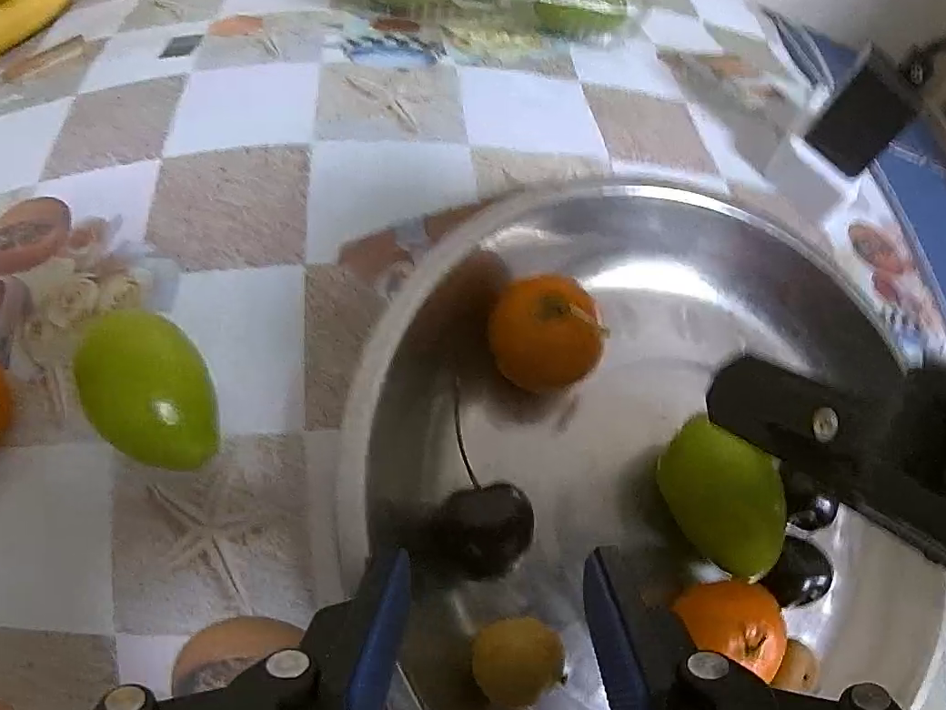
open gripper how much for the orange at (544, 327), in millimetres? approximately 35 mm
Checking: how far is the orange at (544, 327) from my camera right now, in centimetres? approximately 16.2 cm
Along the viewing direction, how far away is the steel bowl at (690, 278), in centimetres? approximately 21.3 cm
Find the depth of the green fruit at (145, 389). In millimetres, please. approximately 130 mm
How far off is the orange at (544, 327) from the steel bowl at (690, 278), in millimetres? approximately 88 mm
